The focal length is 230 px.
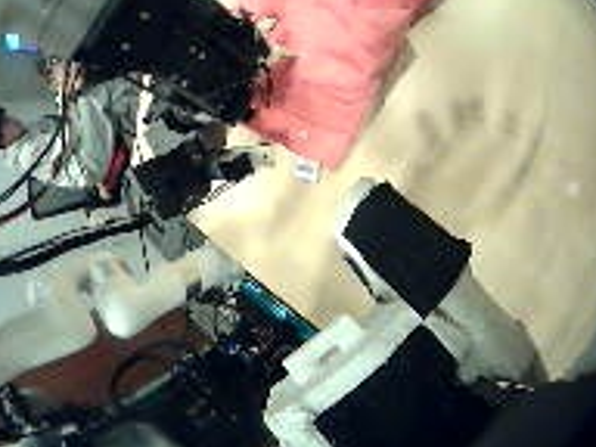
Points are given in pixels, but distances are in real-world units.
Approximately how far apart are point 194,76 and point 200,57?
1.5cm

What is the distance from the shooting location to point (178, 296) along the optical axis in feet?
1.345

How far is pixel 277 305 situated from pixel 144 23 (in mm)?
560

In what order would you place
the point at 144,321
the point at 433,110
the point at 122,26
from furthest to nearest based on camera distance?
the point at 144,321, the point at 433,110, the point at 122,26

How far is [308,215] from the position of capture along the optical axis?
0.395 m

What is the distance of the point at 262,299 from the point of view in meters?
0.566

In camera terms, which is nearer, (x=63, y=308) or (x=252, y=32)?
(x=252, y=32)

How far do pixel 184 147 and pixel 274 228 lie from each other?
0.255 meters

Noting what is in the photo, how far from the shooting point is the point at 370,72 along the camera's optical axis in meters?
0.216

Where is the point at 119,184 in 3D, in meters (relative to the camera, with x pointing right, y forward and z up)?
(-1.167, 1.234, 0.221)

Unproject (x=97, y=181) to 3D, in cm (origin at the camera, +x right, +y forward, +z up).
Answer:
(-118.8, 105.1, 21.1)

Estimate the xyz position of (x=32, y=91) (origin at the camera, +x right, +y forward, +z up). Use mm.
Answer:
(-2401, 989, 1147)

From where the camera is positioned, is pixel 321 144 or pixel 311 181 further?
pixel 311 181

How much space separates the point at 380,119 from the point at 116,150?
143.3 cm

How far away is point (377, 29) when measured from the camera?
18.7 cm

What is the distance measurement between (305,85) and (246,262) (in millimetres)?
361

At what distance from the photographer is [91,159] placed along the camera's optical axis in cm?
94.0

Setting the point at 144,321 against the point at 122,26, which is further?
the point at 144,321

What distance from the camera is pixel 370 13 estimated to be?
186 millimetres

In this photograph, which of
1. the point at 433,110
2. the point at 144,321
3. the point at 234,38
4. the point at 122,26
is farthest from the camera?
the point at 144,321

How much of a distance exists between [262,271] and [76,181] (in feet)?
4.371

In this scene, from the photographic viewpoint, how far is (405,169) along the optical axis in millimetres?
312

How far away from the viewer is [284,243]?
1.420ft
